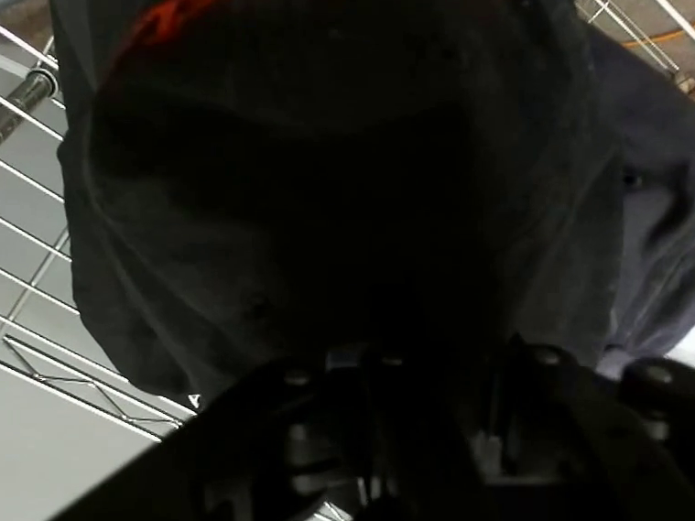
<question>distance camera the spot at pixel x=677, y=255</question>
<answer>20.8 cm</answer>
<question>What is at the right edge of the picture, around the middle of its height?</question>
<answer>A dark bluish fabric item</answer>
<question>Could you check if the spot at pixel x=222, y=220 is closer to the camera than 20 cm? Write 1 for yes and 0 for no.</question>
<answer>1</answer>
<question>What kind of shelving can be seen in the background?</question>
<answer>It is a metal wire rack.</answer>
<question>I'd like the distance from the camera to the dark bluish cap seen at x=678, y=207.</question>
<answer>20.5 cm</answer>
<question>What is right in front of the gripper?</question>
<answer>A large, dark fabric item is right in front of the gripper, though it is too dark to tell if it is being held.</answer>
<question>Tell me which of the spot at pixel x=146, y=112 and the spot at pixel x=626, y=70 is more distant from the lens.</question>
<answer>the spot at pixel x=626, y=70</answer>
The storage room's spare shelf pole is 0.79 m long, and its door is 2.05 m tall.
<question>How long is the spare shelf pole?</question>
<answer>The spare shelf pole is 0.79 m long.</answer>
